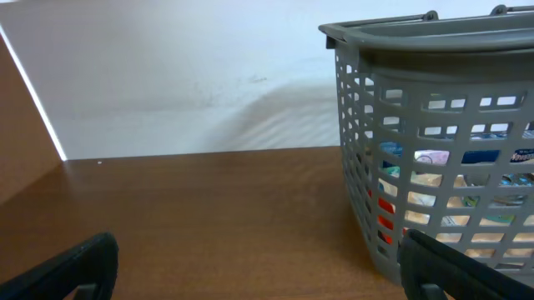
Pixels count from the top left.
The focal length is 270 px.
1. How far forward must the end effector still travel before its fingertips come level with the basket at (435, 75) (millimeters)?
around 122 millimeters
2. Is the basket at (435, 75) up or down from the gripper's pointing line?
up
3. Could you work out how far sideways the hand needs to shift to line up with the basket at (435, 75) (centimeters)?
right 11.7 centimeters
